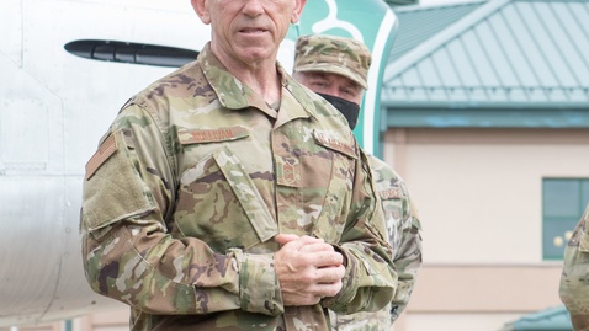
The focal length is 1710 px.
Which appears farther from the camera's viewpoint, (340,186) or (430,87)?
(430,87)

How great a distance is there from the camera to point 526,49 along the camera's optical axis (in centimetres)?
3349

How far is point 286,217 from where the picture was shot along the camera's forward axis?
3.95 meters

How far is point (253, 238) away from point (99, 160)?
15.6 inches

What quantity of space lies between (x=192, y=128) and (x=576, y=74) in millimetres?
28628

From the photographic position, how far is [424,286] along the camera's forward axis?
30736 mm

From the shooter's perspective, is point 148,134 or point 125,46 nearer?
point 148,134

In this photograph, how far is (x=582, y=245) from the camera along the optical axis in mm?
6589

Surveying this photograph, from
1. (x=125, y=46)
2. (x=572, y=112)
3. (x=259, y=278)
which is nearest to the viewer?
(x=259, y=278)

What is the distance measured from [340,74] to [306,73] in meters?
0.14

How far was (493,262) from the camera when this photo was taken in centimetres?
3073

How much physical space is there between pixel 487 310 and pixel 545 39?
6.21 meters

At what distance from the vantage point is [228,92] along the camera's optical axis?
4021 mm

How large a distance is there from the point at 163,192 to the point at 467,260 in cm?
2708

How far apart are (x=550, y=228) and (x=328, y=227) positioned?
2693 cm

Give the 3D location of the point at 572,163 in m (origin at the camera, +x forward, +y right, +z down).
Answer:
(30.84, 4.99, -0.04)

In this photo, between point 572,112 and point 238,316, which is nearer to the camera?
point 238,316

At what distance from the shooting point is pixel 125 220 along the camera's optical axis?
3837 millimetres

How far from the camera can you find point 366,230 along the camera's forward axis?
412 centimetres

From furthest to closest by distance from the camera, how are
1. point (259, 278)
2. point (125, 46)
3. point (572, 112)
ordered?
point (572, 112), point (125, 46), point (259, 278)

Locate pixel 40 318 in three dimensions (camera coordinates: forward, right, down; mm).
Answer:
(8021, -1194, 717)

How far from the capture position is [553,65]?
107 feet

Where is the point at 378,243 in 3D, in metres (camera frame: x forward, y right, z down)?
(4.13, 0.20, 0.19)
